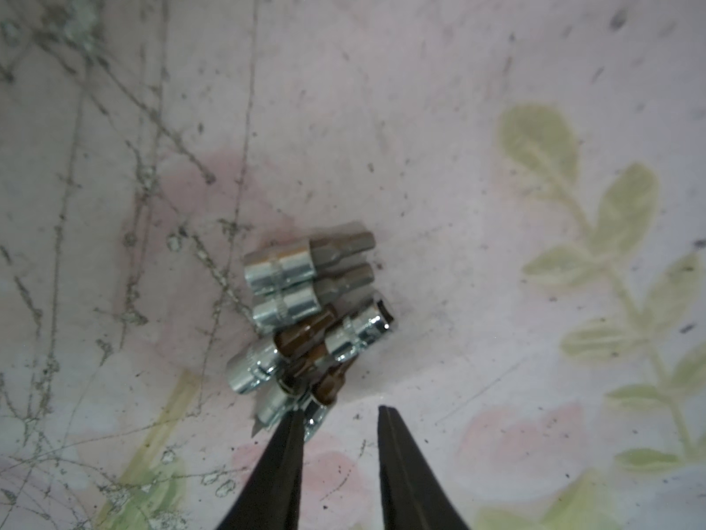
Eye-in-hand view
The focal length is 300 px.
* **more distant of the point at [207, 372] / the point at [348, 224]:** The point at [207, 372].
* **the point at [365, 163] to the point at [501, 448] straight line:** 11.9 cm.
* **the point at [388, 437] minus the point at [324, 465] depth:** -4.5 cm.
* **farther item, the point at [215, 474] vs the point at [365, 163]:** The point at [215, 474].
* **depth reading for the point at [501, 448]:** 12.3 cm.
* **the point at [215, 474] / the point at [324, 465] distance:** 4.9 cm.
